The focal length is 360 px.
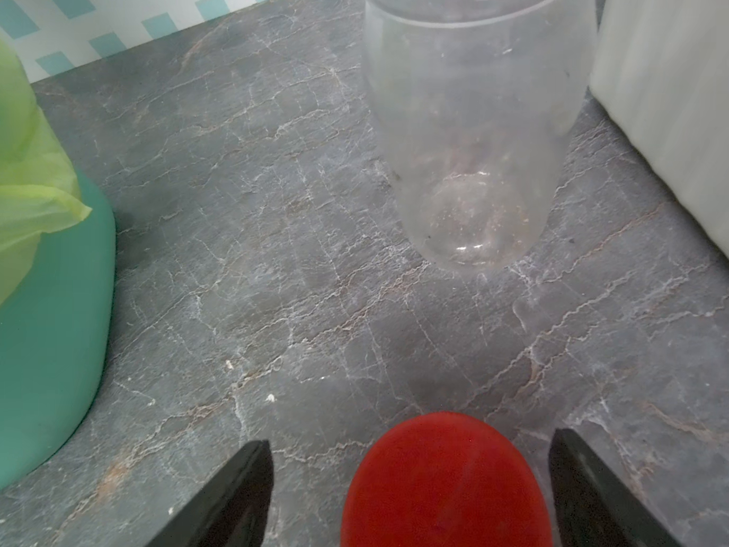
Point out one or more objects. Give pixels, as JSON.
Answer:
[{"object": "red lid", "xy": [445, 508]}]

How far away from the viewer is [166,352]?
0.665ft

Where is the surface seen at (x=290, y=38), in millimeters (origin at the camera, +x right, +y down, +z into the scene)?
(-63, -192, 318)

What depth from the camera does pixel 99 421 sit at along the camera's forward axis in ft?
0.64

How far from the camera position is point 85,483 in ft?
0.60

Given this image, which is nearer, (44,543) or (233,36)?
(44,543)

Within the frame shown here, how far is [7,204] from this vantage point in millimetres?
147

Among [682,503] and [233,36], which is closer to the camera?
[682,503]

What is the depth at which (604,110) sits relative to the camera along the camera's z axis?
7.67 inches

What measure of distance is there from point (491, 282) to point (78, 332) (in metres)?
0.20

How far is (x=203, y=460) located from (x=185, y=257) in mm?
112

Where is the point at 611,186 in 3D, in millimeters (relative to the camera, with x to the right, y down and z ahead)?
(130, -43, 173)

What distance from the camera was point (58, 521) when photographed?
6.98 inches

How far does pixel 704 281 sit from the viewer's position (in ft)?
0.46

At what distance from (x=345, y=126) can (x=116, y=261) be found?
168 mm

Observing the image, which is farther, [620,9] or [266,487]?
[620,9]

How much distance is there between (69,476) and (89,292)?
3.22 inches

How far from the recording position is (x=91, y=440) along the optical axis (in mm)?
191
